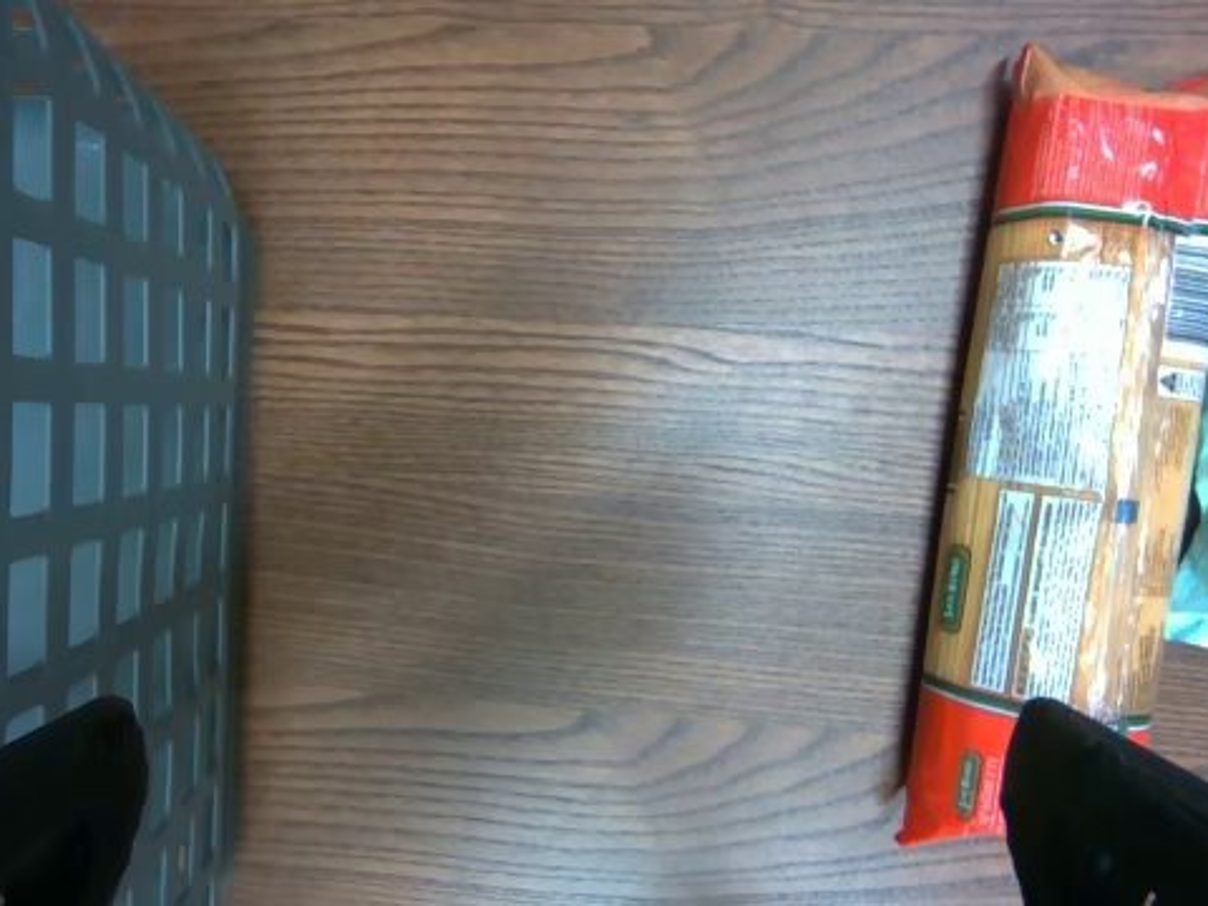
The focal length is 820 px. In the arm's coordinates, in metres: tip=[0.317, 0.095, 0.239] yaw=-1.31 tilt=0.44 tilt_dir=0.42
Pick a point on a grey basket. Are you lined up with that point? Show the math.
Grey basket: at (6, 262)
Where the gripper would land: (602, 525)
Offset right in the image ≈ -0.139 m
Offset up in the image ≈ 0.077 m
Image right, in the arm's axes = (cos(yaw), sin(yaw)) = (cos(-1.31), sin(-1.31)) = (0.258, -0.966)
Image up, in the arm's axes = (-sin(yaw), cos(yaw)) = (0.966, 0.258)
Move = offset right · image right + offset up · image up = -0.139 · (0.258, -0.966) + 0.077 · (0.966, 0.258) = (0.039, 0.154) m
Goal = tip + move = (0.317, 0.095) + (0.039, 0.154) = (0.356, 0.249) m
Distance to move = √(0.039² + 0.154²) = 0.159 m
Lined up (within 0.02 m)? 0.159 ≥ 0.02, so no
